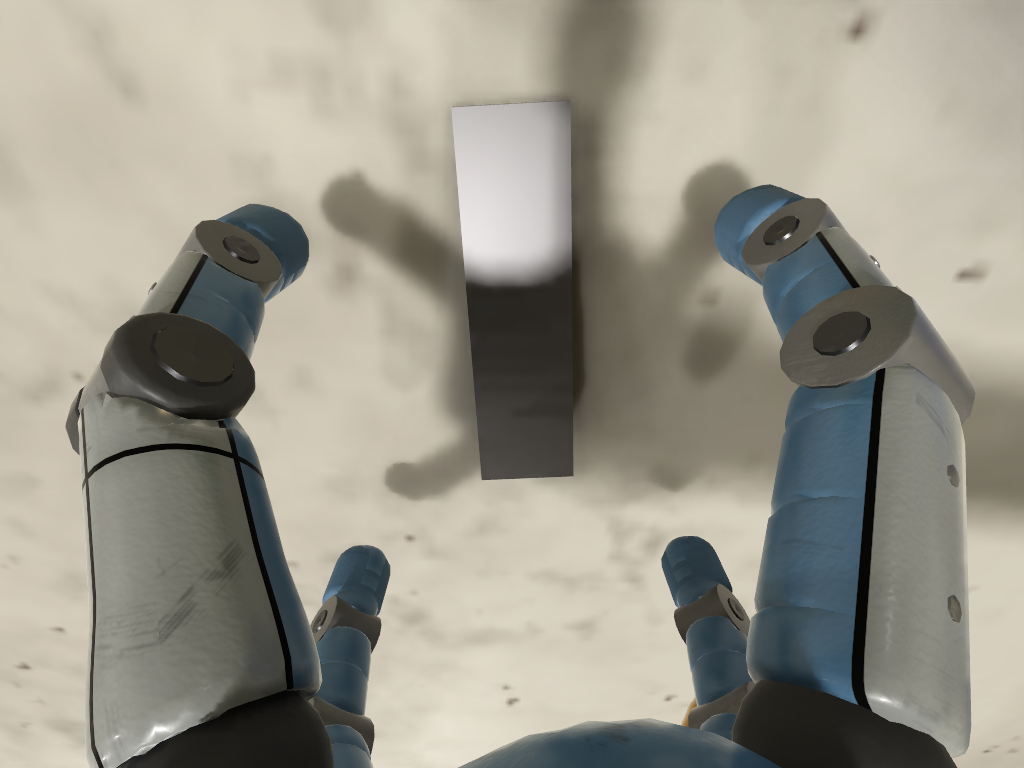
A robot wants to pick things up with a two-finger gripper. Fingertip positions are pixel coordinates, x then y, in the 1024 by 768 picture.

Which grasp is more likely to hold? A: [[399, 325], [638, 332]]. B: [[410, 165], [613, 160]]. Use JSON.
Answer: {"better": "A", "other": "slips"}

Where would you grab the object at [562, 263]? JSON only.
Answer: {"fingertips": [[431, 318], [607, 309]]}

